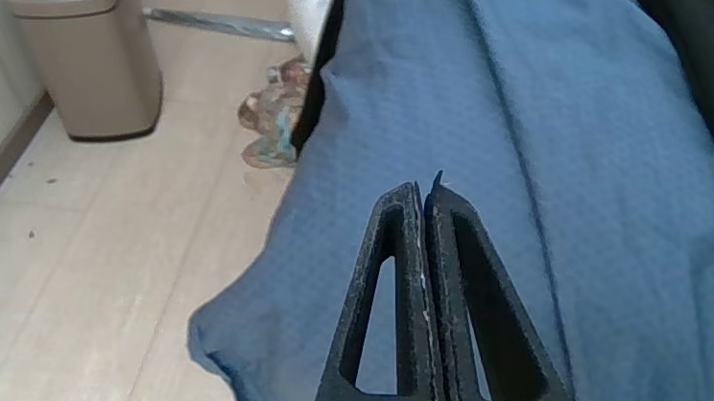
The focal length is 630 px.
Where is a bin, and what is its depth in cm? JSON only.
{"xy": [85, 28], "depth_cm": 103.6}
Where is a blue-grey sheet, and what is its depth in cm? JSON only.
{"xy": [504, 76], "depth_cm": 39.4}
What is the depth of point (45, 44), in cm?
105.0
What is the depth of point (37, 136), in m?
1.224
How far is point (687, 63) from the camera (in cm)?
40.7
